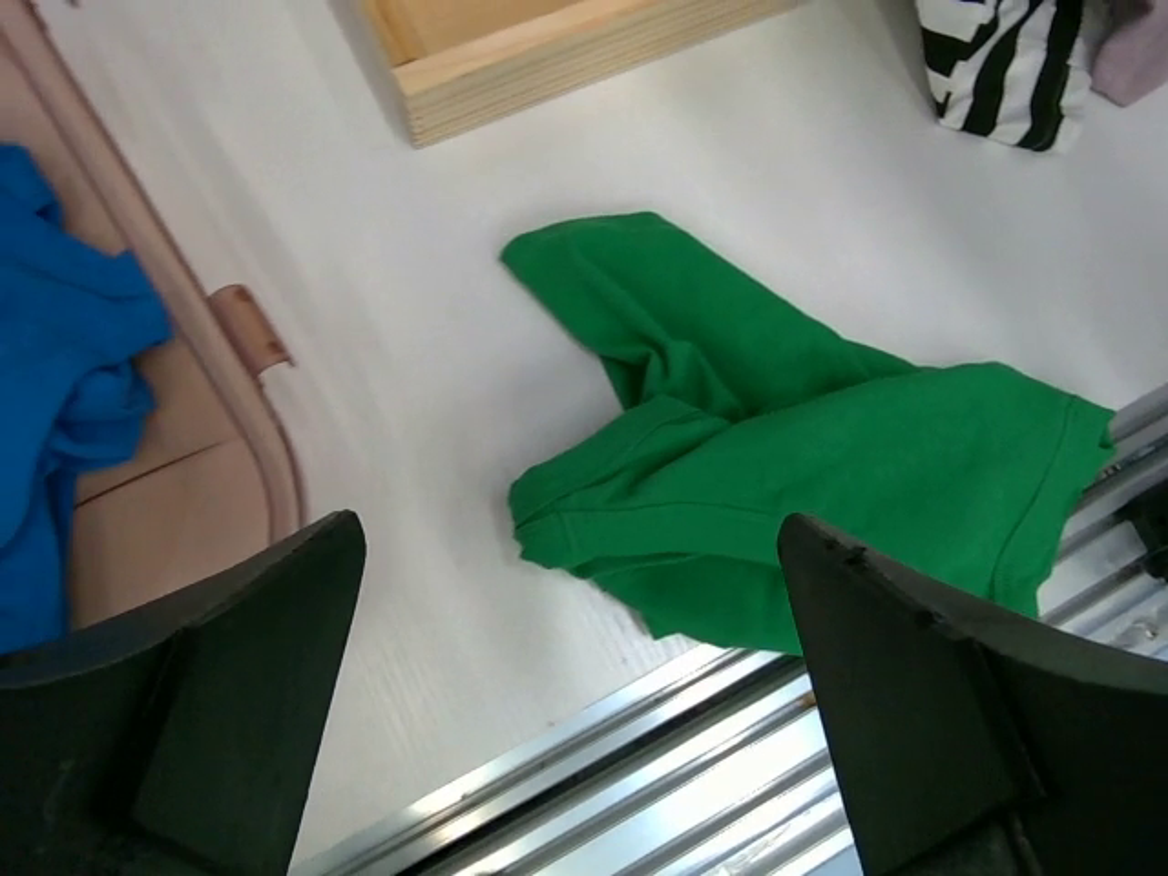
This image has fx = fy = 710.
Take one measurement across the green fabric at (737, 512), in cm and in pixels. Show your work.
True size ~ 17.9 cm
Opposite edges: (686, 634), (819, 324)
Size in pixels = sqrt((819 - 686)**2 + (634 - 324)**2) = 337 px
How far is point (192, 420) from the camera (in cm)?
36.4
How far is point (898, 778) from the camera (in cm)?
9.9
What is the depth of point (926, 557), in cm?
35.0
